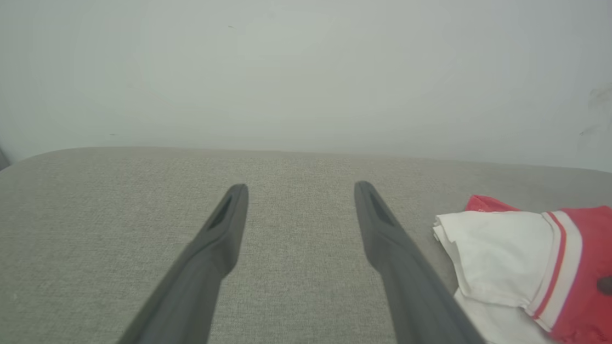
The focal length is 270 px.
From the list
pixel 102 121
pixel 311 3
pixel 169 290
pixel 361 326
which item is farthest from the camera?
pixel 102 121

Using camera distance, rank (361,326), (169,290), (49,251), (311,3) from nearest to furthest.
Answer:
(169,290), (361,326), (49,251), (311,3)

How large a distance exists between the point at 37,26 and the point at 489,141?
37.14 inches

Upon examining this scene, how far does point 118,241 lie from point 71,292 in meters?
0.053

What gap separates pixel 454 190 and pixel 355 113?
27.6 cm

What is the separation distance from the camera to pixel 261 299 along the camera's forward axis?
0.204m

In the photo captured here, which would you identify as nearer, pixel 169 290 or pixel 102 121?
pixel 169 290

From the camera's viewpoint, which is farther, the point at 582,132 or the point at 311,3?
the point at 582,132

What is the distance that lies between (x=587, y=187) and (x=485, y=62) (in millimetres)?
286

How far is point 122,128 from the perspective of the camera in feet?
1.866

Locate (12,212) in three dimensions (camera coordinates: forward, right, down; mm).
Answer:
(270, -306, 42)

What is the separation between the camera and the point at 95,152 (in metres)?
0.394

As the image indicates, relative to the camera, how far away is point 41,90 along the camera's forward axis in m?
0.519

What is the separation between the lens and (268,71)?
1.687 ft

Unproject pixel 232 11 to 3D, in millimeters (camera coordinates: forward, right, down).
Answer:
(462, -127, -278)

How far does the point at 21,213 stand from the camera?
0.269 m

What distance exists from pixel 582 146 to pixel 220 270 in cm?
90.6

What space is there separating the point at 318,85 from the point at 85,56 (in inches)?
17.23

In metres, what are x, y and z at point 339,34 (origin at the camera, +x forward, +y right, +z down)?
(0.485, 0.060, -0.252)

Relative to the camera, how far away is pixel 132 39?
1.571 feet

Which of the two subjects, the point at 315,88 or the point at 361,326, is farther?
the point at 315,88

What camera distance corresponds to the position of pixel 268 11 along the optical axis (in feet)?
1.519

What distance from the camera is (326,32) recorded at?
48.2cm
